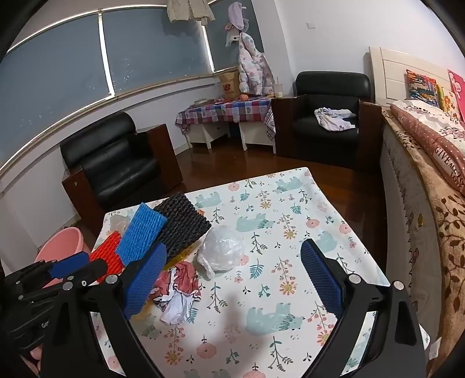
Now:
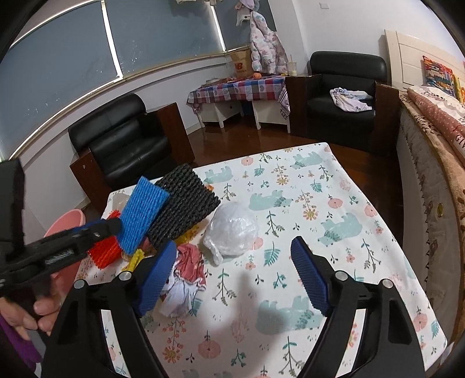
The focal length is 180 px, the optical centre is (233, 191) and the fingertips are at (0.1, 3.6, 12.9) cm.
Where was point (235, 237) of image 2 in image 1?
[224, 255]
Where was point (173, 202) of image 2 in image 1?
[170, 225]
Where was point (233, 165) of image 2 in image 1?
[221, 191]
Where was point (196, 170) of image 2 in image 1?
[188, 195]
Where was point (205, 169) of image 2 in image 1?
[196, 194]
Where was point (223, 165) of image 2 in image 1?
[212, 191]
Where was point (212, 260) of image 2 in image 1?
[205, 275]
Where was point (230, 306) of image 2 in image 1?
[222, 313]
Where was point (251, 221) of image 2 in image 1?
[237, 241]
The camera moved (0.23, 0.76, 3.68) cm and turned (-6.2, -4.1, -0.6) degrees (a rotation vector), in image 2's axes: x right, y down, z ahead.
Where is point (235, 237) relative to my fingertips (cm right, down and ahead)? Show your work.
Same point in image 1: (224, 255)
Lens distortion: small
Without the rotation = (224, 255) rotated by (6.2, 4.1, 0.6) degrees = (236, 234)
Disparity in y = 234 − 237 = -3 px, too small to triangulate
Depth by eye ≈ 18.9 cm
Right of the camera = (x − centre x) × depth / focal length = (235 − 233) × 18.9 / 180 = 0.2 cm
Down from the camera = (y − centre y) × depth / focal length = (237 − 191) × 18.9 / 180 = 4.8 cm
From the fingertips = (right, down, depth) − fingertips = (0.2, 4.8, 18.9) − (0.1, 3.6, 12.9) = (0.1, 1.2, 6.0) cm
If I closed now, would that point be between the fingertips? no
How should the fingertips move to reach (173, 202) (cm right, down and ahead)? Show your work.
Same point in image 1: (170, 225)
Lens distortion: too large to triangulate
Depth by eye ≈ 21.1 cm
Right of the camera ≈ -7.3 cm
Down from the camera ≈ 1.3 cm
From the fingertips = (right, down, depth) − fingertips = (-7.3, 1.3, 21.1) − (0.1, 3.6, 12.9) = (-7.4, -2.3, 8.2) cm
If I closed now, would that point be between the fingertips? no
